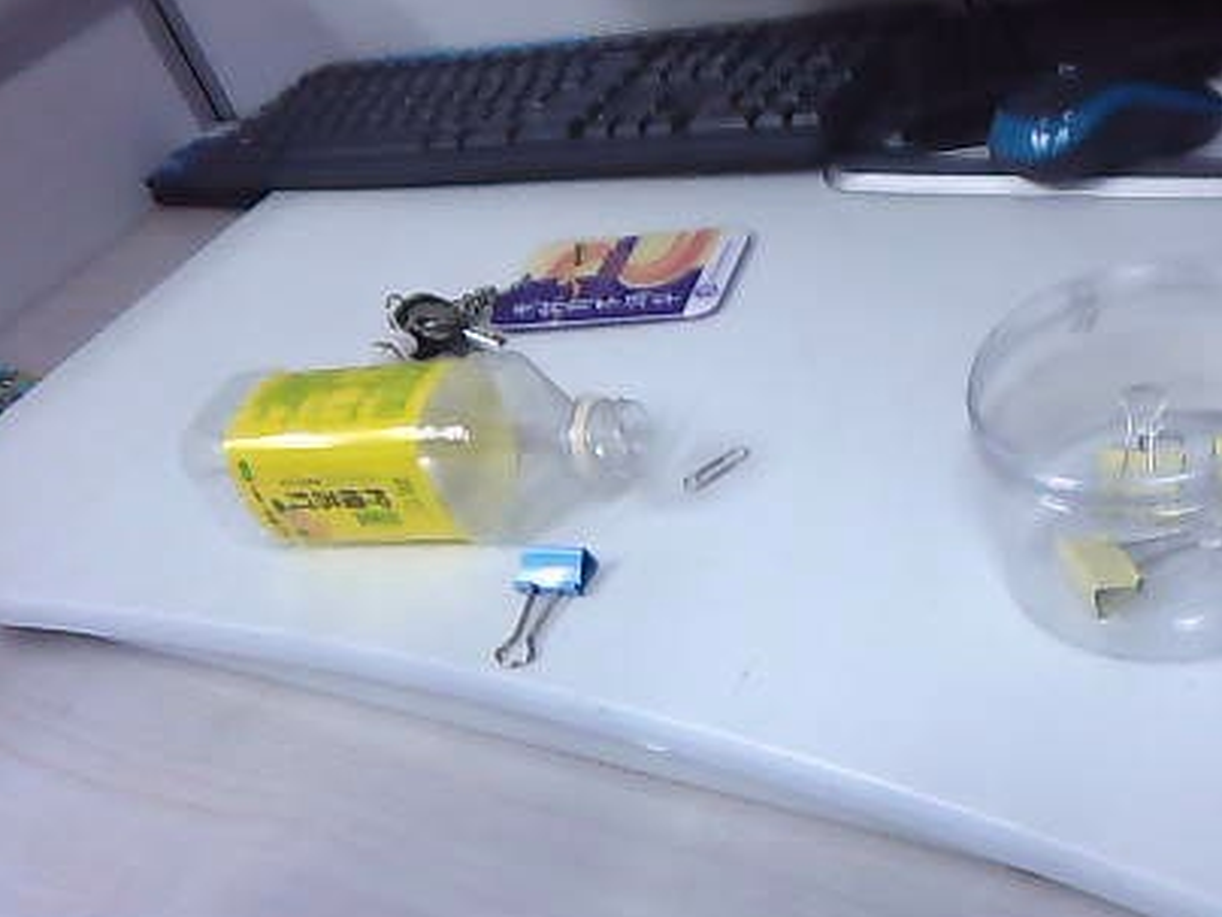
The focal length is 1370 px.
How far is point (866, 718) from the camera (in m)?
0.393
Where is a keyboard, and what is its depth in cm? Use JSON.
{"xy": [760, 95], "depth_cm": 67.0}
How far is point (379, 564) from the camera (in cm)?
51.4
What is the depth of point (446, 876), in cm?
47.1
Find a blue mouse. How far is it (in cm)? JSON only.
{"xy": [1069, 125], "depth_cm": 54.3}
